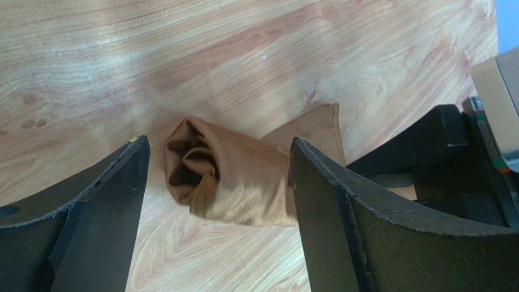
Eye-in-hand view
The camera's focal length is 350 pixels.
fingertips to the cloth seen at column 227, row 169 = 3.6 cm
